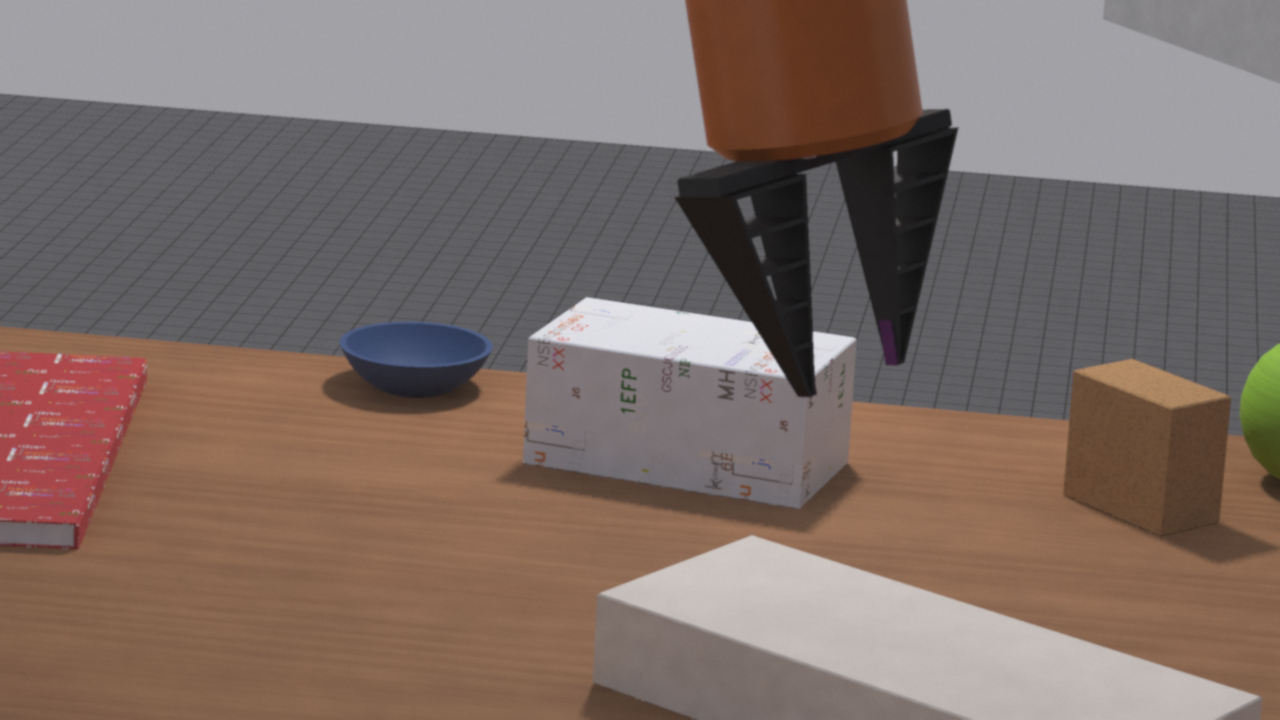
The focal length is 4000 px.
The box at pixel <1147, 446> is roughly 8 cm across.
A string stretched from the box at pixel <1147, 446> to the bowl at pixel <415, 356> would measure 40 cm.
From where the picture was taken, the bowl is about 203 cm away.
